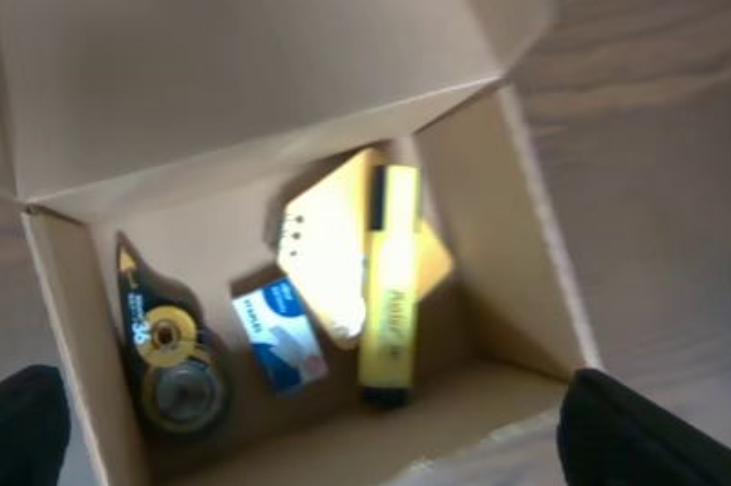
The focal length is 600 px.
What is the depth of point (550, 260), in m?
0.241
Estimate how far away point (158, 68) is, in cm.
22.6
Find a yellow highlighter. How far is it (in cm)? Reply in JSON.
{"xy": [391, 260], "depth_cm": 29.3}
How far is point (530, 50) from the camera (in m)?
0.361
